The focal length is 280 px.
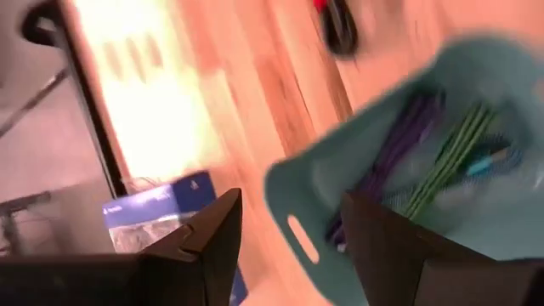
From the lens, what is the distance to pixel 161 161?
0.426m

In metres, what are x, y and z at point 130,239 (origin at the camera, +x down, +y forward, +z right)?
(0.124, 0.402, -0.211)

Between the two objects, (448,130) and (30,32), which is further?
(30,32)

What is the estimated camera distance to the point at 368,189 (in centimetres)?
26.4

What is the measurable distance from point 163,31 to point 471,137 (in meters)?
0.383

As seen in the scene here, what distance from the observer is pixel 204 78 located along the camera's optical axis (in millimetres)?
359

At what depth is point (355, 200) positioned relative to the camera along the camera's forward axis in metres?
0.093

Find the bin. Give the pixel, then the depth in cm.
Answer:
(289, 182), 29.6 cm

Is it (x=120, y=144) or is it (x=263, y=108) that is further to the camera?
(x=120, y=144)

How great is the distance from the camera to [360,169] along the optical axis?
10.76 inches

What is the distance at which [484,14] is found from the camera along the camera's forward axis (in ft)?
0.705

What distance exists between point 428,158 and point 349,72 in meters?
0.109

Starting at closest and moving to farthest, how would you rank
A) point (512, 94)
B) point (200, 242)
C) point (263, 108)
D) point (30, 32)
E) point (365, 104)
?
point (200, 242) < point (512, 94) < point (365, 104) < point (263, 108) < point (30, 32)

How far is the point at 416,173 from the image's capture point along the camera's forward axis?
247 mm

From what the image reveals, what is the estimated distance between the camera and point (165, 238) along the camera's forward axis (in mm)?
67

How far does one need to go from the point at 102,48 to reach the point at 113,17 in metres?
0.057

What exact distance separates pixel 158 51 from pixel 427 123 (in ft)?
1.164

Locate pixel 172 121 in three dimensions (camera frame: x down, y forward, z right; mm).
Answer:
(-48, 400, -147)
